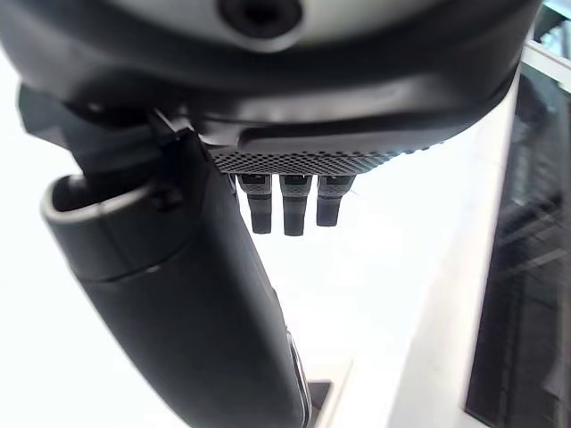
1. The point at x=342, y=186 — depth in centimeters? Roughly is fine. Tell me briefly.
Depth: 13 cm.
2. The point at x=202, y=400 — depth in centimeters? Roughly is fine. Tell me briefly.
Depth: 7 cm.
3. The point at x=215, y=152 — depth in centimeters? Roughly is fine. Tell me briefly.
Depth: 7 cm.
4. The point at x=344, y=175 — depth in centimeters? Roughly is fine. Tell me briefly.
Depth: 9 cm.
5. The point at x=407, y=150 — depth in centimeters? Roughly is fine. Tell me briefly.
Depth: 7 cm.
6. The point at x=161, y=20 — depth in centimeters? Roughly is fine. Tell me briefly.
Depth: 4 cm.
